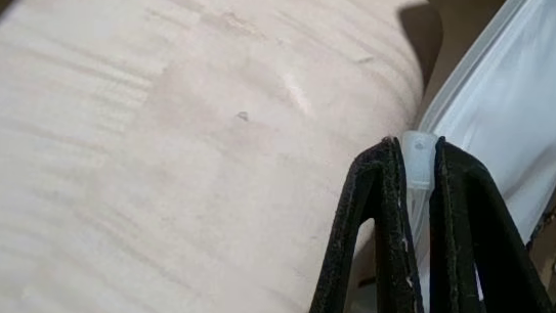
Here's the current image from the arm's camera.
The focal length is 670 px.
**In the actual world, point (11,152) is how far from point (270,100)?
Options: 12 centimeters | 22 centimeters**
12 centimeters

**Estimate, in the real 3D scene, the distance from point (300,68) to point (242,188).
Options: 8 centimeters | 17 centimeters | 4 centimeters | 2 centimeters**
8 centimeters

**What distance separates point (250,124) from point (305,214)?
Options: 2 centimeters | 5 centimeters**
5 centimeters

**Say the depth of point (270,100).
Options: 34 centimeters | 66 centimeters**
34 centimeters

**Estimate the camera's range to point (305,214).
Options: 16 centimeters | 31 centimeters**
31 centimeters

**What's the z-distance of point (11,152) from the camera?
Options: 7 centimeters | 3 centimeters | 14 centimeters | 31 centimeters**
31 centimeters

